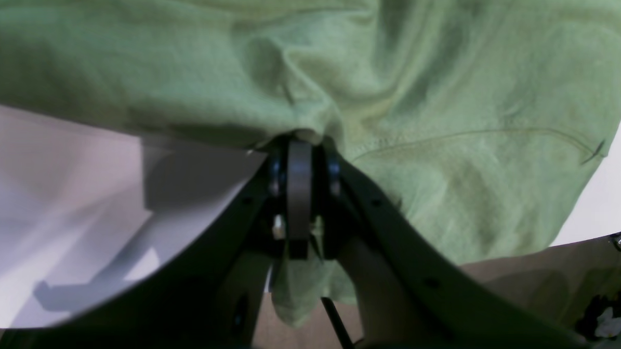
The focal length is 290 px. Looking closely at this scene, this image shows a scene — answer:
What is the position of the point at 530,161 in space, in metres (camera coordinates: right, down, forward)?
(0.130, -0.007, 0.168)

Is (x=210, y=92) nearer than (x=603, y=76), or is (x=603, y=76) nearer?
(x=210, y=92)

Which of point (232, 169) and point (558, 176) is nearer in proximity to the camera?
point (232, 169)

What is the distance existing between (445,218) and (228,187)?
12.1cm

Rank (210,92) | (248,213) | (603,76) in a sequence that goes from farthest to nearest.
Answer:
(603,76)
(210,92)
(248,213)

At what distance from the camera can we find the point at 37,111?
0.323 feet

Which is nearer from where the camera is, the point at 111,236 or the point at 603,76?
the point at 111,236

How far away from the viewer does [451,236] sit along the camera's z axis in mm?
166

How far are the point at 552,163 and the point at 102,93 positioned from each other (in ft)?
0.771

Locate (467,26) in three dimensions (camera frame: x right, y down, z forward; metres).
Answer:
(0.072, -0.068, 0.131)

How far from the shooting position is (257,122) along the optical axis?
0.368 ft

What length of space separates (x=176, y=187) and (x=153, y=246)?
0.106 feet

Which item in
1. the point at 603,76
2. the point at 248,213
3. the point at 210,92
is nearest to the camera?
the point at 248,213

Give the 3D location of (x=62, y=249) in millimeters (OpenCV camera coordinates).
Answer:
(-103, 31, 116)

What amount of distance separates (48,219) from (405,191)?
0.155 m

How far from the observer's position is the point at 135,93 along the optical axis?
0.323 ft

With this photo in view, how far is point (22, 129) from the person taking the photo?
0.324 feet

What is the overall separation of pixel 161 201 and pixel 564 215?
0.836 feet

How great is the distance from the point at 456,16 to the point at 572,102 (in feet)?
0.321

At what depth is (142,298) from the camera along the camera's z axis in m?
0.051

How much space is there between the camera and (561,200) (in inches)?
7.49

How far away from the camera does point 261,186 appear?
8.9 cm

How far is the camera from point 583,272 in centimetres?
141.1
